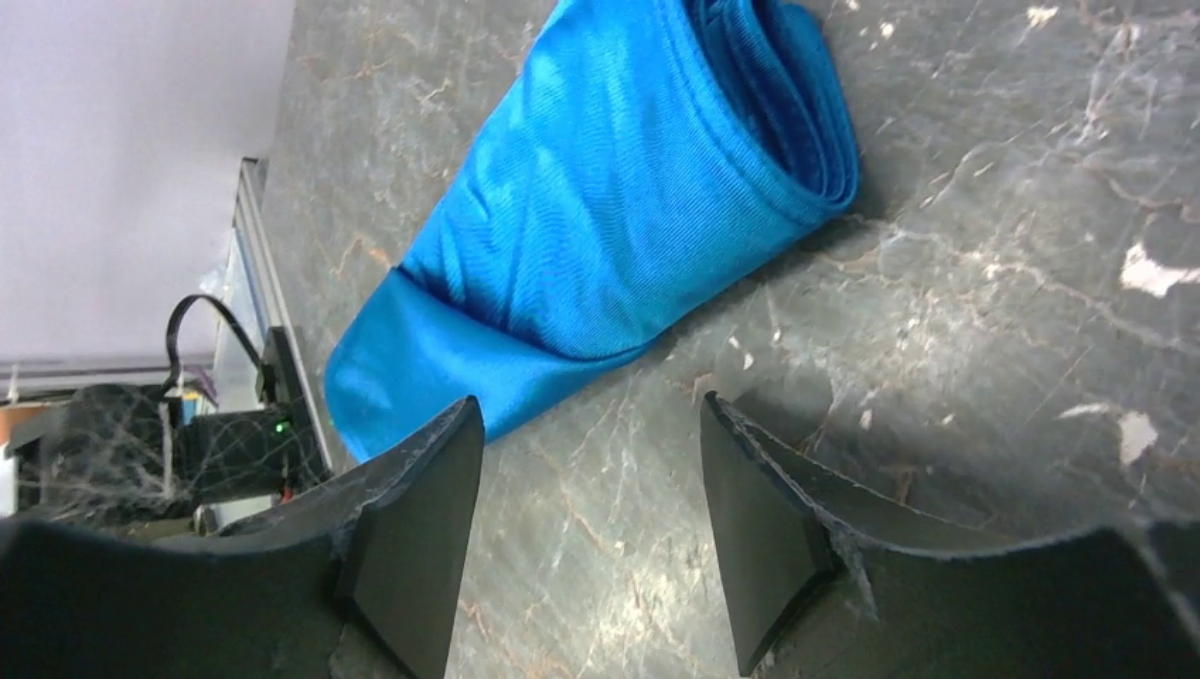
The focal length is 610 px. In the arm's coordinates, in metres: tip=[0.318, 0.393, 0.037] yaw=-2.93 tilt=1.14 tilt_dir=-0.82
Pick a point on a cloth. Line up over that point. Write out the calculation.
Cloth: at (664, 154)
Where the gripper would land: (668, 403)
Error right in the image ≈ 0.023 m
Error up in the image ≈ 0.058 m
Image right, in the arm's axes = (cos(yaw), sin(yaw)) = (cos(-2.93), sin(-2.93)) = (-0.978, -0.210)
Image up, in the arm's axes = (-sin(yaw), cos(yaw)) = (0.210, -0.978)
Move = error right · image right + error up · image up = 0.023 · (-0.978, -0.210) + 0.058 · (0.210, -0.978) = (-0.010, -0.062) m
Goal = tip + move = (0.318, 0.393) + (-0.010, -0.062) = (0.308, 0.331) m
Length of the move = √((-0.010)² + (-0.062)²) = 0.063 m
Lined up before moving (within 0.02 m)? 0.063 ≥ 0.02, so no
